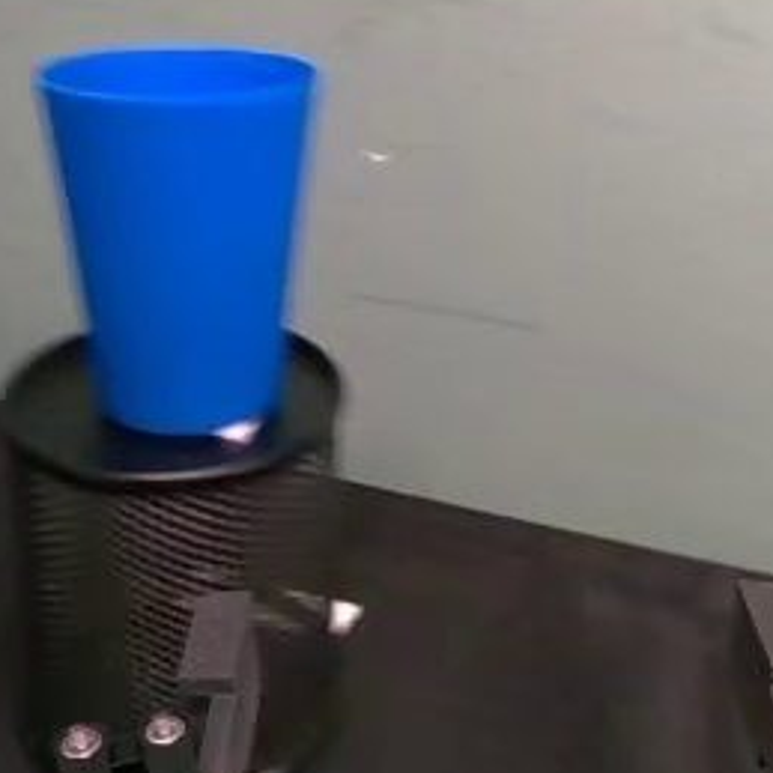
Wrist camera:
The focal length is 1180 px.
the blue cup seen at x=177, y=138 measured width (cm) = 5
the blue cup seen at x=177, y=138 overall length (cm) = 9
